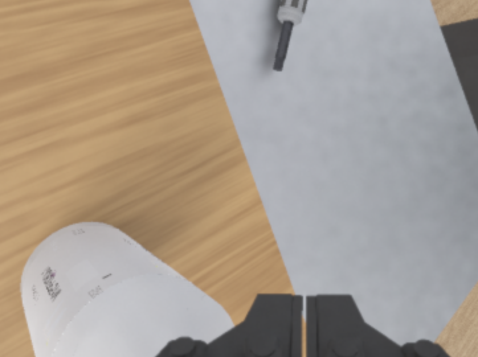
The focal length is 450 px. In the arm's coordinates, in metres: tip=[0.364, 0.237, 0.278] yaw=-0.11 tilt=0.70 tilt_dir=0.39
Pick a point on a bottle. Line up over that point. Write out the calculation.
Bottle: pixel (113, 331)
Where the gripper would land if lowered vertically: (94, 194)
Gap right in the image ~ -0.024 m, after correcting for the viewing angle (in raw pixels, the point is right of the landing spot)
Gap up in the image ~ -0.026 m
Image right, in the arm's axes = (cos(yaw), sin(yaw)) = (cos(-0.11), sin(-0.11)) = (0.994, -0.110)
Image up, in the arm's axes = (-sin(yaw), cos(yaw)) = (0.110, 0.994)
Move = gap right * image right + gap up * image up = -0.024 * (0.994, -0.110) + (-0.026) * (0.110, 0.994) = (-0.027, -0.023) m
Target = tip + move = (0.364, 0.237) + (-0.027, -0.023) = (0.337, 0.214) m
Length of the move = sqrt((-0.027)**2 + (-0.023)**2) = 0.035 m
Already lined up (within 0.02 m)? 0.035 >= 0.02, so no
